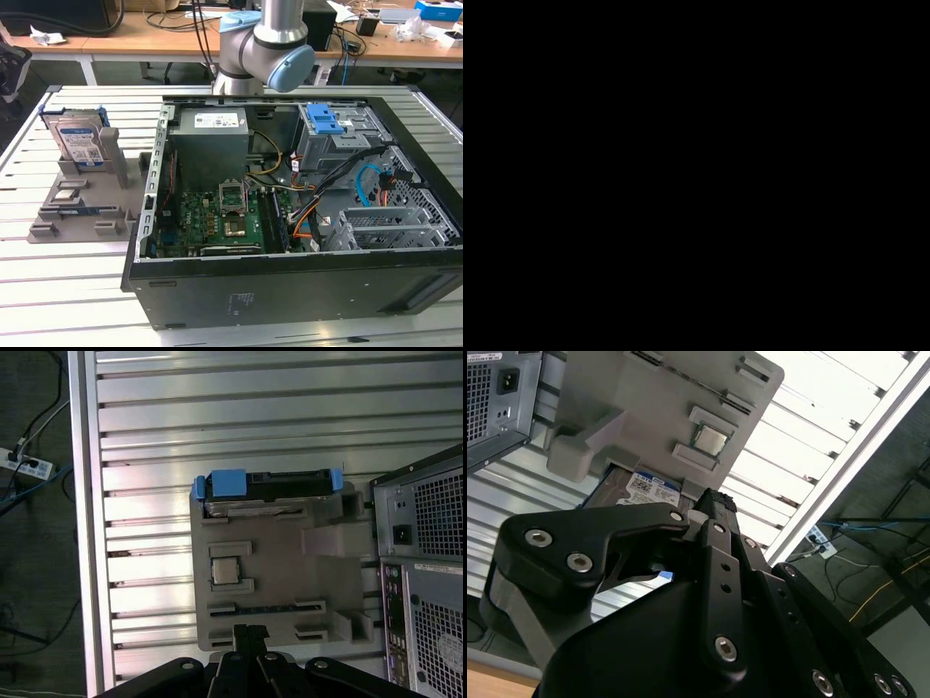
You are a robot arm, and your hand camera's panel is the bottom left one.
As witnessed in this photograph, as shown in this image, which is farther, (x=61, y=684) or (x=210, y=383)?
(x=61, y=684)

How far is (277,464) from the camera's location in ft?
1.265

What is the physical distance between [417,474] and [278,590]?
0.204m

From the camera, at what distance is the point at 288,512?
34.1 cm

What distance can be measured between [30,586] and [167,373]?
3.907 ft

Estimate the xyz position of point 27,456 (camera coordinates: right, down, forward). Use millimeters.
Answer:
(-855, -301, 1201)

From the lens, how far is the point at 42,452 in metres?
1.220

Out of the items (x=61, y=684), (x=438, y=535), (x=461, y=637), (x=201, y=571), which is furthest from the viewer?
(x=61, y=684)

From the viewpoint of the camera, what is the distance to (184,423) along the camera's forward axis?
385 millimetres

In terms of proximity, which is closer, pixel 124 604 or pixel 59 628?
pixel 124 604

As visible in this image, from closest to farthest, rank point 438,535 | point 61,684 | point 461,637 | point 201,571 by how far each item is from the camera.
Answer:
point 461,637 < point 438,535 < point 201,571 < point 61,684

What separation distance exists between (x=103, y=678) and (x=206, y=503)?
298mm

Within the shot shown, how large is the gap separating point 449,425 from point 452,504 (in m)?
0.200

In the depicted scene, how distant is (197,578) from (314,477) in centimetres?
20.7

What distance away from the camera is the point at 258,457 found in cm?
38.6

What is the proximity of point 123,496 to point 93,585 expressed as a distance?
124 millimetres

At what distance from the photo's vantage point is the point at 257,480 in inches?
8.87

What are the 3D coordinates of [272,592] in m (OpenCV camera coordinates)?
(0.055, 0.084, 0.369)

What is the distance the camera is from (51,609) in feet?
3.903

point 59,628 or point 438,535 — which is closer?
point 438,535

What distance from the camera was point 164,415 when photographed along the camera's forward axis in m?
0.385

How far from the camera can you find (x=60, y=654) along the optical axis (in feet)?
3.884

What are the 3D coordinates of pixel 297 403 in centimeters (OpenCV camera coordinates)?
(9.2, -17.0, 39.0)
